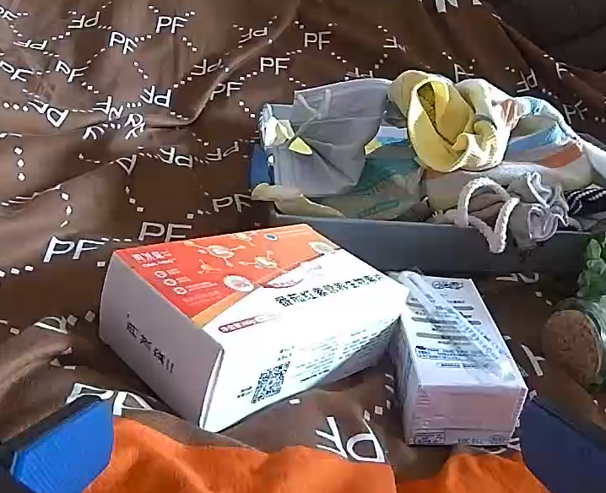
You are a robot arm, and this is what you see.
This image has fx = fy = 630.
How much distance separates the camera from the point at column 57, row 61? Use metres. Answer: 0.560 m
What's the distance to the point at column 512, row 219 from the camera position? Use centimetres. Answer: 36.9 cm
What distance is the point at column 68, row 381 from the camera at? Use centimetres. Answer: 22.1 cm
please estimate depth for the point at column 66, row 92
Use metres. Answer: 0.532 m
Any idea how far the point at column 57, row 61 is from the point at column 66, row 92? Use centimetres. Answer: 5.4 cm
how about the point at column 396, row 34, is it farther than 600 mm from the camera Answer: Yes
